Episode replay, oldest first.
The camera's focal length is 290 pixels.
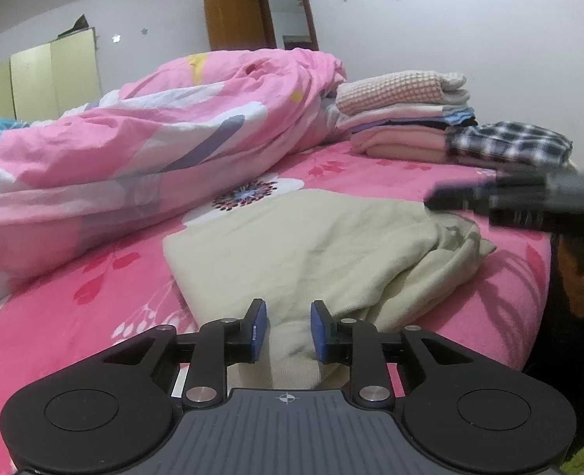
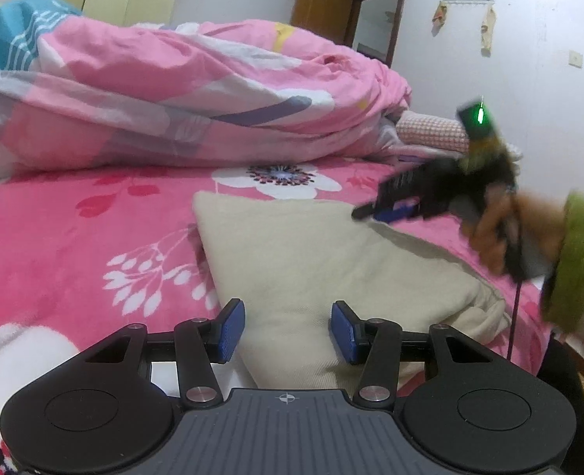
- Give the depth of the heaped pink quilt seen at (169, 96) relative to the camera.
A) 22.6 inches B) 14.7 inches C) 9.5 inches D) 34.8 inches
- B) 14.7 inches
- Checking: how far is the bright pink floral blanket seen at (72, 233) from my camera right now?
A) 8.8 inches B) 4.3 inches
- A) 8.8 inches
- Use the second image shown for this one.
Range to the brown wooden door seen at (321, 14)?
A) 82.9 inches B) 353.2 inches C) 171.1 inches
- A) 82.9 inches
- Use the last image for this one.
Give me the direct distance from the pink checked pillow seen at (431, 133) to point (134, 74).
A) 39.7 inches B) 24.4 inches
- B) 24.4 inches
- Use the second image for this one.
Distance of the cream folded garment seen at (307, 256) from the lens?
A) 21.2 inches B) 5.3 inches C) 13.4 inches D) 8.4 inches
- D) 8.4 inches
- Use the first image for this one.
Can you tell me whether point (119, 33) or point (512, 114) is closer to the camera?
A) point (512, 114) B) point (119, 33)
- A) point (512, 114)
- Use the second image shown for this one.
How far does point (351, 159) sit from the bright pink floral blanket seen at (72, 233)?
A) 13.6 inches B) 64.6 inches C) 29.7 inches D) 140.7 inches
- C) 29.7 inches
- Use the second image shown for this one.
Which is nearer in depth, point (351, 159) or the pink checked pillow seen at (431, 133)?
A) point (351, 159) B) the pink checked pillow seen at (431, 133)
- B) the pink checked pillow seen at (431, 133)
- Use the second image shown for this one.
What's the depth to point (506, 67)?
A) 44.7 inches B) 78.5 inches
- A) 44.7 inches
